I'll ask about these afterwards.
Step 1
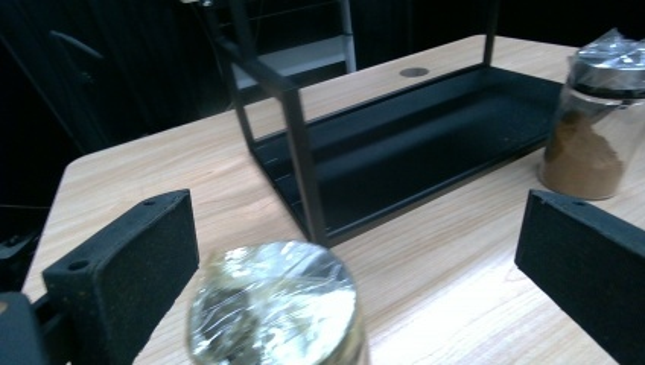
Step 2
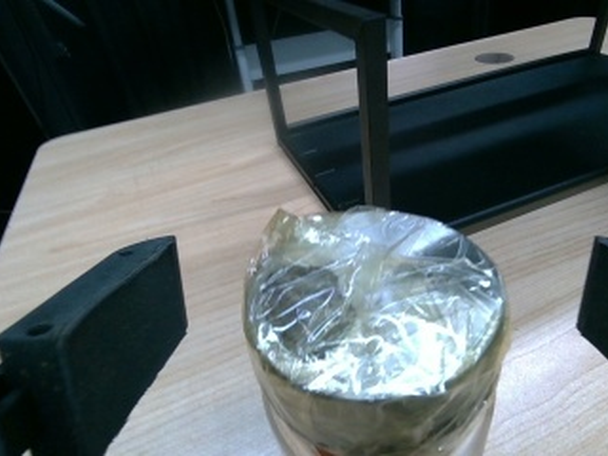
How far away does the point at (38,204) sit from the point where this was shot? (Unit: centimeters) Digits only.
32.7
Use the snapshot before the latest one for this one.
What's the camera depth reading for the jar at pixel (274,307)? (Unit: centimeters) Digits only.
9.2
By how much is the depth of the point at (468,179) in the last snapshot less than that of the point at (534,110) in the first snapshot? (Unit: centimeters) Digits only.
8.2
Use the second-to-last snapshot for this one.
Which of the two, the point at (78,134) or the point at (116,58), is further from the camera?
point at (116,58)
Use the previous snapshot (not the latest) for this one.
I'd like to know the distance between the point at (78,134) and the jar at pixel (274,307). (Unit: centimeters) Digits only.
142.1
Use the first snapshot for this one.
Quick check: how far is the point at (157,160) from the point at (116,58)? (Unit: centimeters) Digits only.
167.9
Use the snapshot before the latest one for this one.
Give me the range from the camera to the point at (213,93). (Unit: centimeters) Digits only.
195.7
